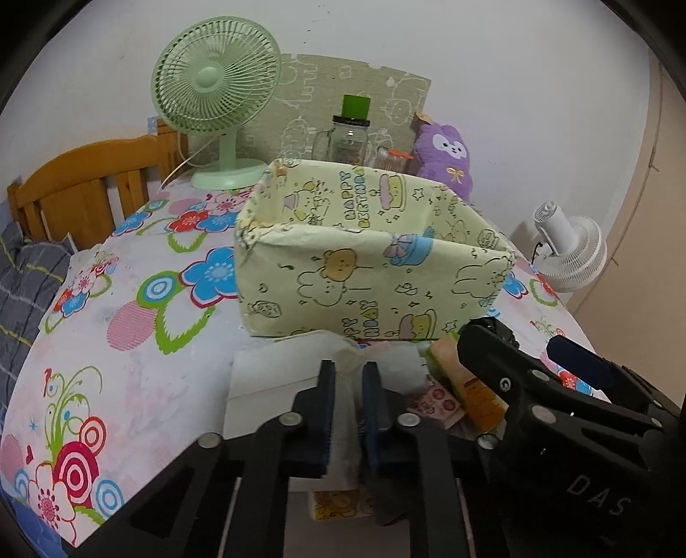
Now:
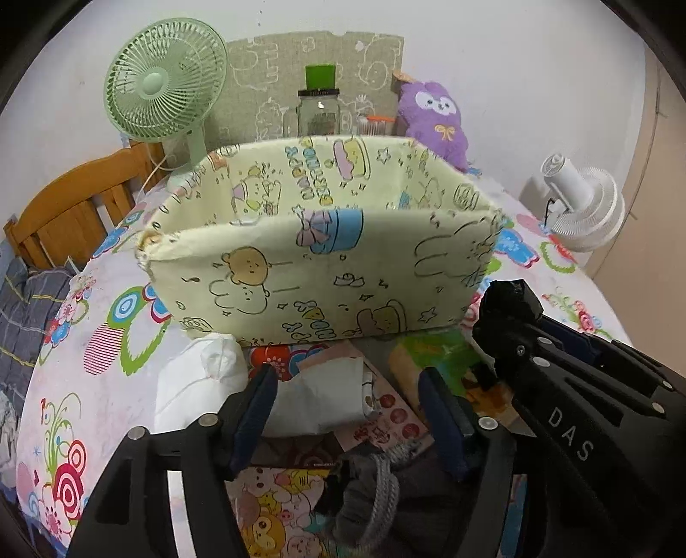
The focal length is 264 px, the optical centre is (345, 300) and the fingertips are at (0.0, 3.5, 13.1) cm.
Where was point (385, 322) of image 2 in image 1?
[419, 327]
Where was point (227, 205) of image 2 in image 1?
[280, 211]
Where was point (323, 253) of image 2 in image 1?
[397, 265]
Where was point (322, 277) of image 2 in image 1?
[388, 284]
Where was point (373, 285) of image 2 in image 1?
[422, 295]
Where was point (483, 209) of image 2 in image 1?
[502, 250]
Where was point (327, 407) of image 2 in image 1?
[396, 381]
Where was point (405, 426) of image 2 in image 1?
[444, 401]
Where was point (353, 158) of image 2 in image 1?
[394, 192]
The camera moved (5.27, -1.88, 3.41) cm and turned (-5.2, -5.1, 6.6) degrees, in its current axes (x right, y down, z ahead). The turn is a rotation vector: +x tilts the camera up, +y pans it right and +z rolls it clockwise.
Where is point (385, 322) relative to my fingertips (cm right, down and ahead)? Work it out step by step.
Match in image 1: (419, 327)
Lens distortion: small
Without the rotation = (419, 327) rotated by (5.2, 5.1, -6.6) degrees = (446, 293)
Disparity in x = 446 - 385 = 61 px
Pixels from centre = 446 - 345 = 101 px
Depth = (focal length × move right - pixels from centre × move ahead) / disparity = (264 × 5.27 - 101 × 3.41) / 61 = (1391.28 - 344.41) / 61 = 1046.87 / 61 = 17.2 cm
Right of the camera = (x - centre x) × depth / focal length = (385 - 345) × 17.2 / 264 = 2.6 cm
Down from the camera = (y - centre y) × depth / focal length = (322 - 300) × 17.2 / 264 = 1.4 cm
Offset = (right, down, depth) - fingertips = (2.6, 1.4, 17.2) - (0.0, 3.5, 13.1) = (2.6, -2.1, 4.1) cm
Would the fingertips close on that exact spot? no
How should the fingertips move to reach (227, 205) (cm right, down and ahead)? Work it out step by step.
Match in image 1: (280, 211)
Lens distortion: too large to triangulate
Depth ≈ 21.5 cm
Right of the camera ≈ -10.9 cm
Down from the camera ≈ -8.7 cm
Offset = (right, down, depth) - fingertips = (-10.9, -8.7, 21.5) - (0.0, 3.5, 13.1) = (-10.9, -12.2, 8.4) cm
Would the fingertips close on that exact spot? no
